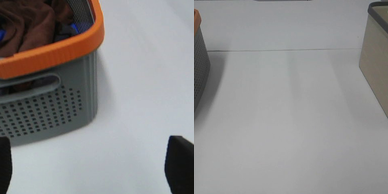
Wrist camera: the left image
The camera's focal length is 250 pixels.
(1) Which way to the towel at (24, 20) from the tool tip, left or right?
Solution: left
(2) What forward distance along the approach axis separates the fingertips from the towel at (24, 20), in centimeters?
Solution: 38.8
